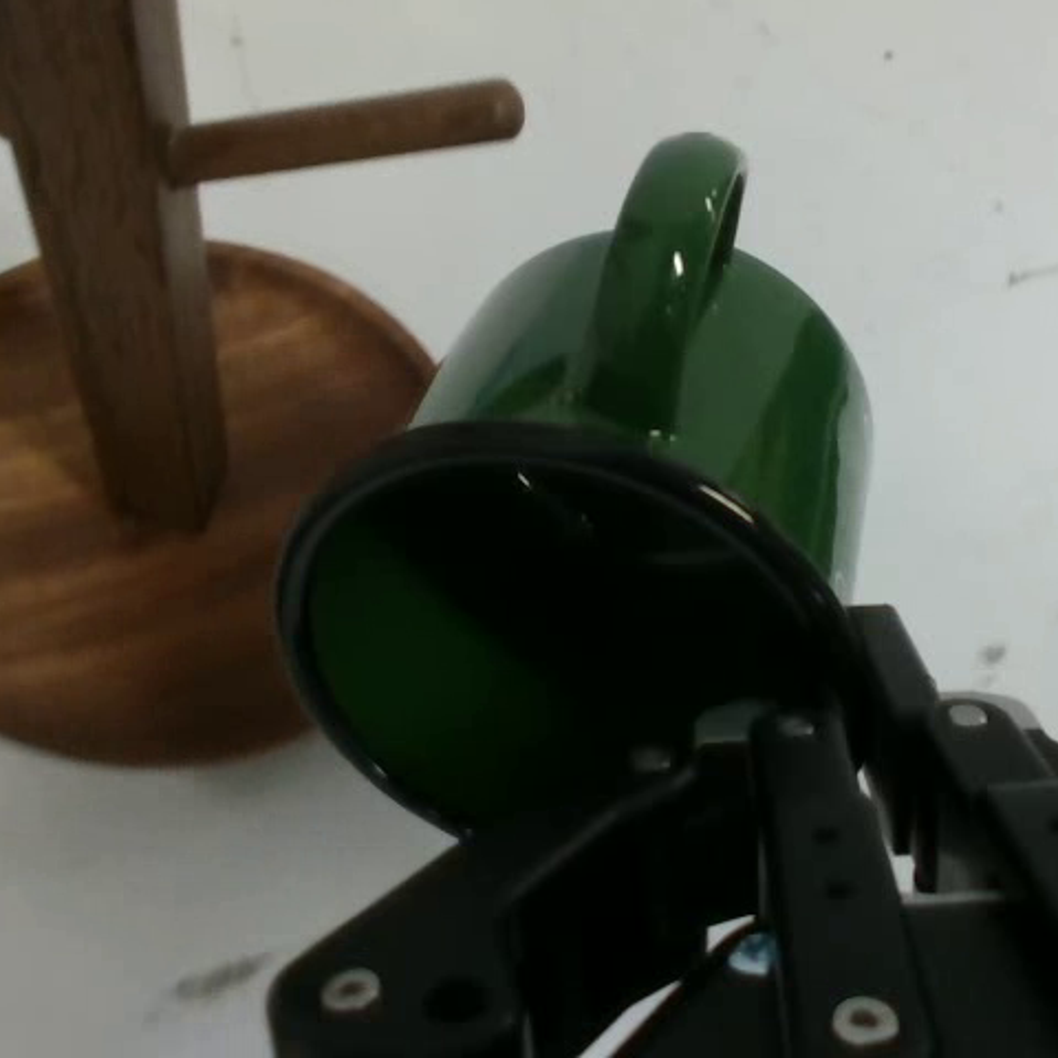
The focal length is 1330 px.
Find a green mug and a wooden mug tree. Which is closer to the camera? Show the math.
Green mug: pixel (600, 545), depth ≈ 24.2 cm
Wooden mug tree: pixel (91, 605), depth ≈ 29.6 cm
Compare the depths: 24.2 < 29.6
Closer: green mug
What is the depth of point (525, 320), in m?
0.19
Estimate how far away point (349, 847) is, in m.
0.31
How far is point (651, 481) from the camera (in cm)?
16.1
